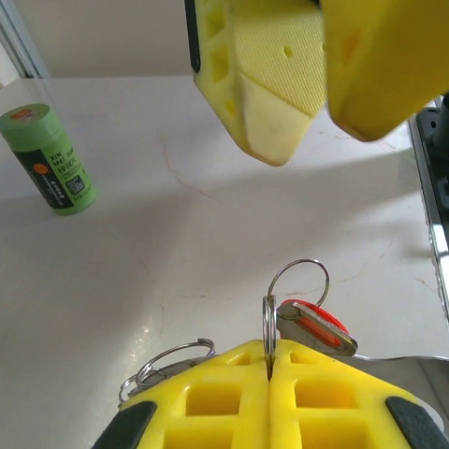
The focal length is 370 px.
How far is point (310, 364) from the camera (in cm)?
7.7
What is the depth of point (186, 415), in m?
0.065
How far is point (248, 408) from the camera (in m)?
0.063
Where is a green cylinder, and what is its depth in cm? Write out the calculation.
Position in the image: (48, 159)
Edge pixels: (26, 173), (71, 143)
Span in pixels = sqrt((71 - 26)^2 + (173 - 143)^2) = 54 px
Actual span: about 5.2 cm
Depth = focal length * actual span / span in pixels = 370 * 5.2 / 54 = 35.6 cm
